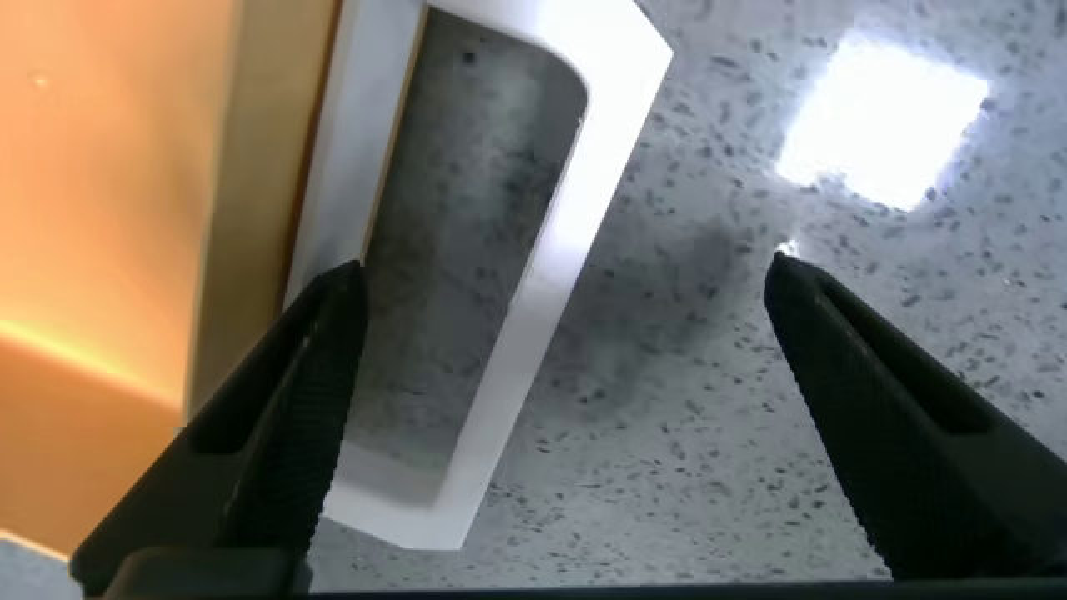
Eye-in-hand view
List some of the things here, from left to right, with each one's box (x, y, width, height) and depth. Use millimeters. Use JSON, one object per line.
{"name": "orange box", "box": [0, 0, 337, 557], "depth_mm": 145}
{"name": "white plastic frame", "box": [287, 0, 385, 550], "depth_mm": 108}

